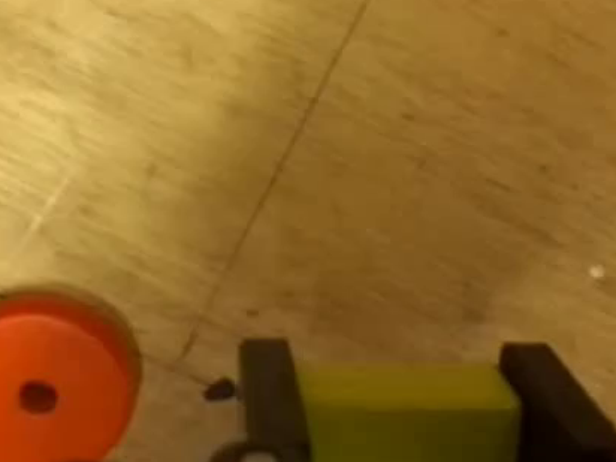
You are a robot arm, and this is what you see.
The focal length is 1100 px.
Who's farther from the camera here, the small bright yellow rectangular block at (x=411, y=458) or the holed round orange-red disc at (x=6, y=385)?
the holed round orange-red disc
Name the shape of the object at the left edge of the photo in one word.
Round
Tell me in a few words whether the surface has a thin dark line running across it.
Yes, it does.
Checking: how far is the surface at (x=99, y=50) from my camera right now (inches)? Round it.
about 7 inches
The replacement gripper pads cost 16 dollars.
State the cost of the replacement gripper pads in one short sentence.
The replacement gripper pads cost 16 dollars.
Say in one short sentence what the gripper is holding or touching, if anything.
The gripper is holding a yellow-green block between its dark fingers.
